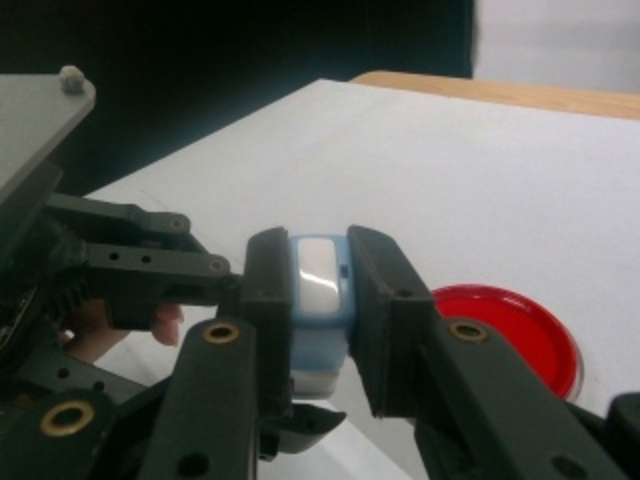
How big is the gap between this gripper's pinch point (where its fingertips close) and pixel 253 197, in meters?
0.268

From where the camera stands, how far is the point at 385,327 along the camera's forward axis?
0.074m

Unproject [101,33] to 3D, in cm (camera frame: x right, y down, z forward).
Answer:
(-38.5, -36.5, 72.8)

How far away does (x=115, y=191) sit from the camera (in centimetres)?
43.0

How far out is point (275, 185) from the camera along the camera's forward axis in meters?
0.380

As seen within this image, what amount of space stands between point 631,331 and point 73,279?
235mm

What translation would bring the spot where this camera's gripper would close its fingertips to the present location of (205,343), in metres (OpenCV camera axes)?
(-0.016, 0.010, -0.047)

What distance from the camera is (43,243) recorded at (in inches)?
4.91

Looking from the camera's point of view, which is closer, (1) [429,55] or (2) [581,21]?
(1) [429,55]

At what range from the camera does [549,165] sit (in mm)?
330

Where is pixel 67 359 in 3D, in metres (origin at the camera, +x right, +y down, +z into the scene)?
(-0.068, 0.032, 0.110)

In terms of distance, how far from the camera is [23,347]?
109 mm

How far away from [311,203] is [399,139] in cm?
11.8

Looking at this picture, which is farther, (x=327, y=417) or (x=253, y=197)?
(x=253, y=197)

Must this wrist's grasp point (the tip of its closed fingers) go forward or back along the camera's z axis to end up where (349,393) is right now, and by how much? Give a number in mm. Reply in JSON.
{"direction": "forward", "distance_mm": 95}

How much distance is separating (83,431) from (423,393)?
0.176 feet

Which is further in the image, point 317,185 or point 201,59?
point 201,59

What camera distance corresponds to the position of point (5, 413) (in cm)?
9.6

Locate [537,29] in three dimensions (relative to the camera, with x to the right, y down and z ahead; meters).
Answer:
(0.723, -0.709, 1.523)

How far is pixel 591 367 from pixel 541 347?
0.024m

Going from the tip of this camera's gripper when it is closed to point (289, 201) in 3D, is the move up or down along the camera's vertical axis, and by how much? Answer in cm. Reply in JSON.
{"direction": "up", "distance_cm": 3.8}

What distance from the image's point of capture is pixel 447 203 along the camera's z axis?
12.38 inches

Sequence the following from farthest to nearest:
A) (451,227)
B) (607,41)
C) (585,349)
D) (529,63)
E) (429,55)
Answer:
(529,63)
(607,41)
(429,55)
(451,227)
(585,349)

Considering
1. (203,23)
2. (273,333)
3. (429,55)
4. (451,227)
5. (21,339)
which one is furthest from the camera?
(429,55)

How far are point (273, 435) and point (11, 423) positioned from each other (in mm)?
66

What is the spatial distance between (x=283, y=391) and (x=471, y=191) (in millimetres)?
276

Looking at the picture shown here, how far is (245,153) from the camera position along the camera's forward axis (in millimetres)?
444
